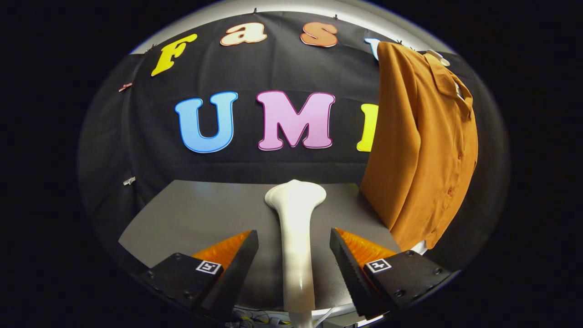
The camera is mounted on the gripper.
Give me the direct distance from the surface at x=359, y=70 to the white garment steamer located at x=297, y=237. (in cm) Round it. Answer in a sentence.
The surface at x=359, y=70 and the white garment steamer located at x=297, y=237 sit about 87cm from each other.

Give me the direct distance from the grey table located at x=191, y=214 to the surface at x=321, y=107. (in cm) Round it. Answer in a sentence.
The grey table located at x=191, y=214 and the surface at x=321, y=107 sit about 67cm from each other.

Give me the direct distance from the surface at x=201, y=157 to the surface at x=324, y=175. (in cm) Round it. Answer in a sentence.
The surface at x=201, y=157 and the surface at x=324, y=175 sit about 64cm from each other.

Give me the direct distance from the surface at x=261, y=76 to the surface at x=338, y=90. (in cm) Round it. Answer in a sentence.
The surface at x=261, y=76 and the surface at x=338, y=90 sit about 37cm from each other.

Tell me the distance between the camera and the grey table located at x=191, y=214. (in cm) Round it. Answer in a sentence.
The grey table located at x=191, y=214 has a depth from the camera of 24cm.

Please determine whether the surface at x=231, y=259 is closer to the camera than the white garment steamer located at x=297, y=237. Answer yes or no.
yes

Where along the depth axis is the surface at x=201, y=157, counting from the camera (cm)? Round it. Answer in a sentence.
The distance between the camera and the surface at x=201, y=157 comes out to 63cm.

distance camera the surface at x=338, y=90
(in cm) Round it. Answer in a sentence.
The z-distance from the camera to the surface at x=338, y=90 is 60cm.

